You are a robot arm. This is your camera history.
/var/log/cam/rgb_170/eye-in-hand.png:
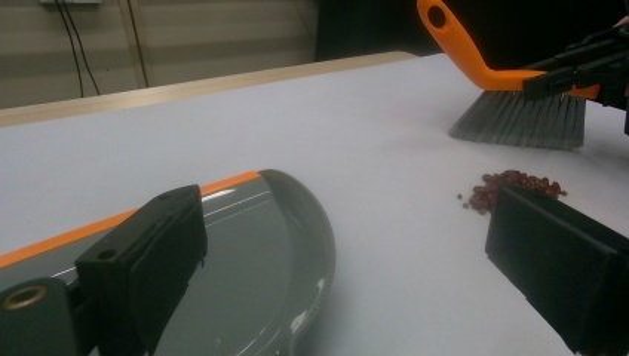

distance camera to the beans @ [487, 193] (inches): 10.6
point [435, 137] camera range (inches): 13.9
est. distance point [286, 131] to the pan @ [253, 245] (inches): 6.2
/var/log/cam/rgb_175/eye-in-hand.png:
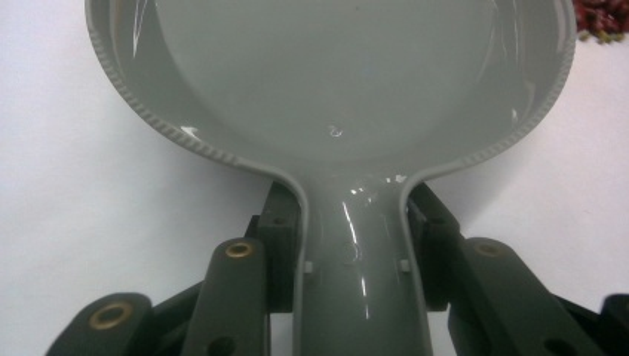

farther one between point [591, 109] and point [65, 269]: point [591, 109]
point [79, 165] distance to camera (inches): 5.6
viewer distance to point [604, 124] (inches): 6.8
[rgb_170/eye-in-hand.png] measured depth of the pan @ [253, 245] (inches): 8.1
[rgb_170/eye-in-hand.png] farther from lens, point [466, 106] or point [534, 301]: point [466, 106]
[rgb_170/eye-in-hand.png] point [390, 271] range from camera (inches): 7.9
